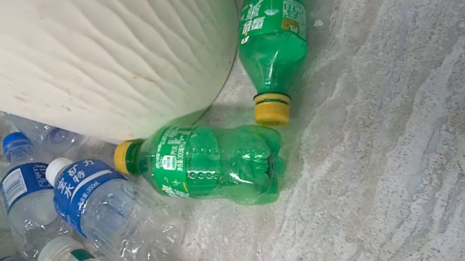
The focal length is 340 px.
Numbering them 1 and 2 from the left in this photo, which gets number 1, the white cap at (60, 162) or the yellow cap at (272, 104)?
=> The white cap
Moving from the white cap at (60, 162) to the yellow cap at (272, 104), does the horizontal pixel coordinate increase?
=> Yes
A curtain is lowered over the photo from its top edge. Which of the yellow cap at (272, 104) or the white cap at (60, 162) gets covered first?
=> The yellow cap
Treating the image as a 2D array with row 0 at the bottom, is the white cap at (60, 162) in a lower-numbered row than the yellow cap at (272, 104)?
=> Yes
